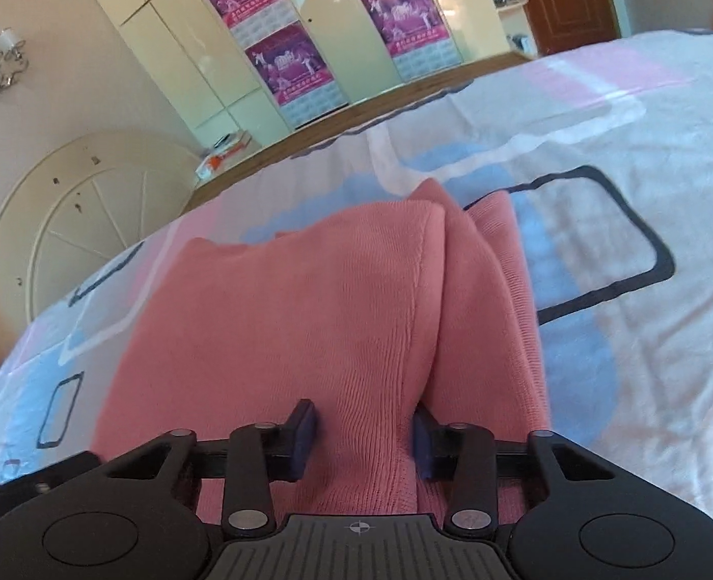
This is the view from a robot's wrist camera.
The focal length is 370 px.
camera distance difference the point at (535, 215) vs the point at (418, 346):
68mm.
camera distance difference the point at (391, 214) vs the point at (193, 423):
35mm.
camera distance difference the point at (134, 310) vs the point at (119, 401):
227mm.
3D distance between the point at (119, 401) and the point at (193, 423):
63mm.
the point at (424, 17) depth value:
1771mm.
